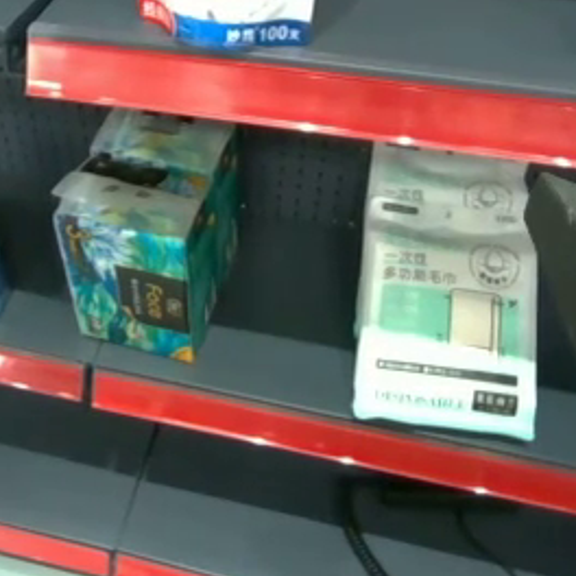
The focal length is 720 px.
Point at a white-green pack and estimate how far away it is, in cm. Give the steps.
Position in the image: (446, 306)
Edges: (361, 286), (535, 298)
Apparent span = √((535 − 361)² + (298 − 286)²) = 174 px
Physical span ≈ 16.8 cm
Distance = focal length × physical span / apparent span = 720 × 16.8 / 174 = 69.5 cm
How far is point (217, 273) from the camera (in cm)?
76.1
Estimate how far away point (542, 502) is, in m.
0.668
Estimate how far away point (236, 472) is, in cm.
98.9
